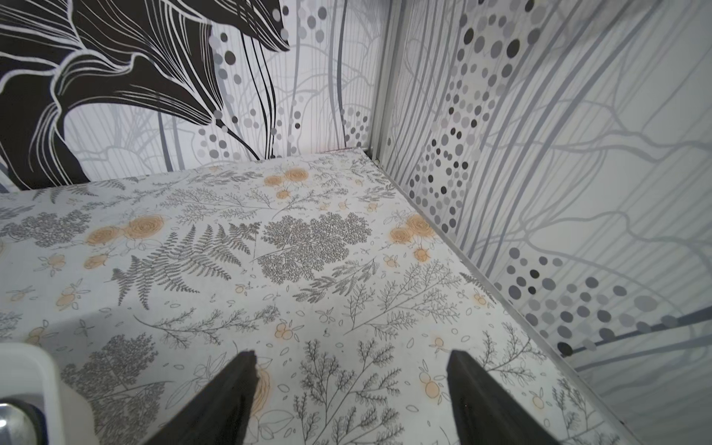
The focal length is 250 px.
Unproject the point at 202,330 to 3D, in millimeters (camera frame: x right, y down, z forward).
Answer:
(-139, 92, 229)

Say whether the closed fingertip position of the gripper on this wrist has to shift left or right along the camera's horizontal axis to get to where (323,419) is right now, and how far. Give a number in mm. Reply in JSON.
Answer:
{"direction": "left", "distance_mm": 23}

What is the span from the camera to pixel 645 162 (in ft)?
0.685

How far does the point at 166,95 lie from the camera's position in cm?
34.8

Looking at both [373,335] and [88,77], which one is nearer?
[373,335]

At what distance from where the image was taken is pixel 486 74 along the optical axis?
0.311 m

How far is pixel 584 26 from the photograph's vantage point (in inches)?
8.84

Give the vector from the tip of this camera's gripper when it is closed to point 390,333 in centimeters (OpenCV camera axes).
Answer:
(3.7, 5.1, 15.1)

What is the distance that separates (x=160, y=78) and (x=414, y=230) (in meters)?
0.398

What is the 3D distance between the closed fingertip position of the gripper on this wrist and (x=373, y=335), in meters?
0.159

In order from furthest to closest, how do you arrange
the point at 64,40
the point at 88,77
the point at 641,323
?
the point at 88,77 > the point at 64,40 > the point at 641,323

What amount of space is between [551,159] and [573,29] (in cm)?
11.1

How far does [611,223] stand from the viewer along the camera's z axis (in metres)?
0.236

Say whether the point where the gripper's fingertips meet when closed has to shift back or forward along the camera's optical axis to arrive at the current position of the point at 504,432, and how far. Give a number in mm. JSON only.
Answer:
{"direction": "back", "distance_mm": 33}

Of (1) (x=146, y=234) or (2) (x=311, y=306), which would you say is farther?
(1) (x=146, y=234)

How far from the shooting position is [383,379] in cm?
21.7

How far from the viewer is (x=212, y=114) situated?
385 mm

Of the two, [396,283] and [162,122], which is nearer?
[396,283]

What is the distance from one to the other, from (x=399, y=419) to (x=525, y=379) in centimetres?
12.6

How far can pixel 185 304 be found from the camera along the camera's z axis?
245 millimetres

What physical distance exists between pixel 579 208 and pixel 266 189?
389 millimetres

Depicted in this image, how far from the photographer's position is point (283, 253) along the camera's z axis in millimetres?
302

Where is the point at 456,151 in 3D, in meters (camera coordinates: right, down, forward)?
(0.157, -0.100, 0.377)

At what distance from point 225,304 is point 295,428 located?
4.94 inches

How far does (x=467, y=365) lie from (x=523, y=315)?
0.317m

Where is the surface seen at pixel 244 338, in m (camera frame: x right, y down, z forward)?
(-0.099, 0.099, 0.229)

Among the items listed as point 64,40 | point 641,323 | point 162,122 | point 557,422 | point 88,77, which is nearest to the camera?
point 557,422
